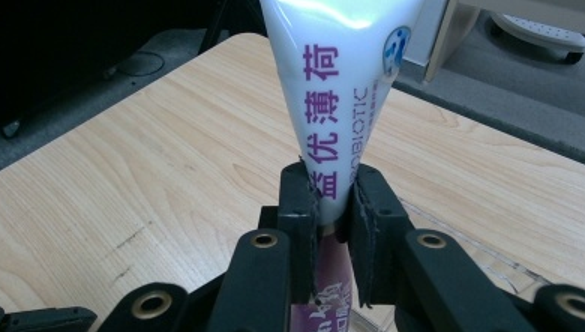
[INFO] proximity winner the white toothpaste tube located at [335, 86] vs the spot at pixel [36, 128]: white toothpaste tube located at [335, 86]
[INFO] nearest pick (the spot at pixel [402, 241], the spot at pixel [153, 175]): spot at pixel [402, 241]
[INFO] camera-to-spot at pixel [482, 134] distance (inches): 12.0
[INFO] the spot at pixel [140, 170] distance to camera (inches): 11.2
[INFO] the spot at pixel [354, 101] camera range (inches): 3.0
